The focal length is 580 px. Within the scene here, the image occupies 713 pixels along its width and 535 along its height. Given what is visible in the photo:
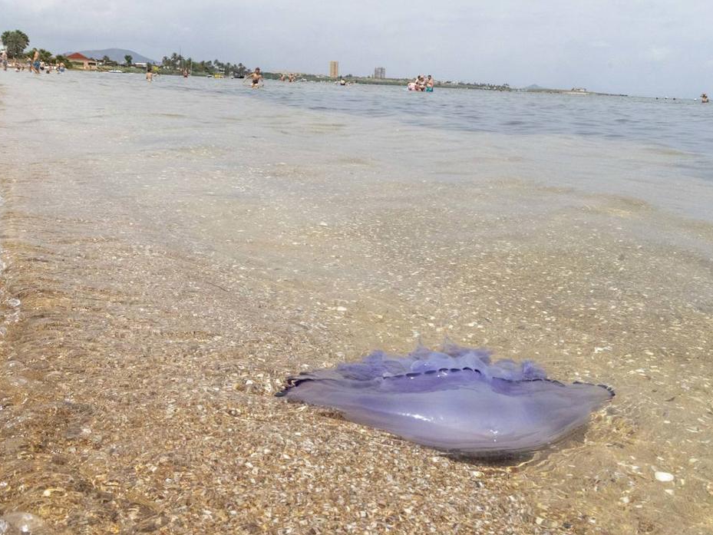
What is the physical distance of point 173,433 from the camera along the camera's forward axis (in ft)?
7.65

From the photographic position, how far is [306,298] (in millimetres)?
3949

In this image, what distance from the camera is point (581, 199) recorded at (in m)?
7.47

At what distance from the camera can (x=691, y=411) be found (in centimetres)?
285

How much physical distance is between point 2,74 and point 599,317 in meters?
48.0

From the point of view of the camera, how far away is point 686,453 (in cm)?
252

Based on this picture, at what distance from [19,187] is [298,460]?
205 inches

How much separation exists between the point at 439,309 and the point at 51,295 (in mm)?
2391

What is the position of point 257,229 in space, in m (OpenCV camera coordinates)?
(-0.93, -0.36, 5.46)

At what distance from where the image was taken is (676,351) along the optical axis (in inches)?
136

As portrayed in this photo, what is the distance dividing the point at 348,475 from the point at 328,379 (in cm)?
75

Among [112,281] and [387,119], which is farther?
[387,119]

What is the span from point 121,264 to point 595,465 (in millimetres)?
3236

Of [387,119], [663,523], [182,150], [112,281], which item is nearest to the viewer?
[663,523]

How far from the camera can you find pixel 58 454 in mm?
2131

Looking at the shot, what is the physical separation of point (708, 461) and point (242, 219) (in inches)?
174

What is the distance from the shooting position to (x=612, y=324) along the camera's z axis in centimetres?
381

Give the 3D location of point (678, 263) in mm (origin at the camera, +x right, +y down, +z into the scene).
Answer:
(2820, -35, 5030)

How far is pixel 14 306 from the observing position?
10.6ft

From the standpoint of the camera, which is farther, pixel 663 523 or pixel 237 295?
pixel 237 295

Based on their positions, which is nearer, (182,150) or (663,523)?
(663,523)

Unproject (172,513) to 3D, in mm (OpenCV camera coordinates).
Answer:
(-591, 790, 1905)

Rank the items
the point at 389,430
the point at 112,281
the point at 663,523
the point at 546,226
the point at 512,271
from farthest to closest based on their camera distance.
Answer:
the point at 546,226 > the point at 512,271 > the point at 112,281 > the point at 389,430 > the point at 663,523
